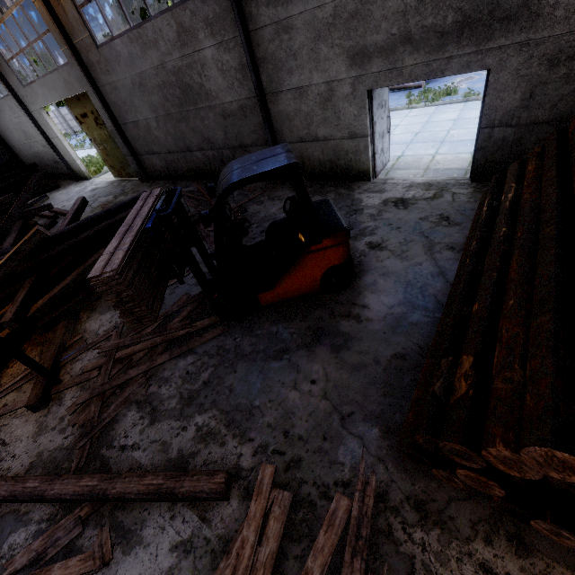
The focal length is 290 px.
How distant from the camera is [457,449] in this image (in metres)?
2.31

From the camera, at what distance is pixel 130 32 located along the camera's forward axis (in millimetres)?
8945

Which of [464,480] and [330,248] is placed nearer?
[464,480]

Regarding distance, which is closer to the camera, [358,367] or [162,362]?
[358,367]

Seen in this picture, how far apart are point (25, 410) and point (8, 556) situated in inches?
90.4

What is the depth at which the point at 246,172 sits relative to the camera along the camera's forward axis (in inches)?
156

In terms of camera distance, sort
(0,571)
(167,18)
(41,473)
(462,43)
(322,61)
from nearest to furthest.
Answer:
(0,571) < (41,473) < (462,43) < (322,61) < (167,18)

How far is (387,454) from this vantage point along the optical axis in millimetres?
3156

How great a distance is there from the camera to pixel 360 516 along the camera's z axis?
278cm

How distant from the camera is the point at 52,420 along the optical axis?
15.3ft

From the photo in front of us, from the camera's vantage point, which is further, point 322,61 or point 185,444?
point 322,61

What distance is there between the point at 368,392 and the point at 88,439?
4.01 meters

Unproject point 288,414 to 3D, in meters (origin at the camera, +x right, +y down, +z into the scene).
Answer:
(0.02, 1.66, 3.76)

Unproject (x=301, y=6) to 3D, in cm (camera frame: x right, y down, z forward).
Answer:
(30, -608, 622)

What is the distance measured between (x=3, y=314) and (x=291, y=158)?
22.8 ft

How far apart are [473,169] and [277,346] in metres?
6.03

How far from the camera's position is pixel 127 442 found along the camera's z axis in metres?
4.04

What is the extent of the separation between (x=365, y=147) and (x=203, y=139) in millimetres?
6022

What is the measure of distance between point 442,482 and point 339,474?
1020mm

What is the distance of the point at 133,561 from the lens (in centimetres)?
301

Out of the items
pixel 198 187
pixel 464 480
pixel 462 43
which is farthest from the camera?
pixel 198 187

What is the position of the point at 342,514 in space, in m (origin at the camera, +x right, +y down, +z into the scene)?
(0.55, 2.25, 2.85)

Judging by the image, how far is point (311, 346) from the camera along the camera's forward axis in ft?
14.6
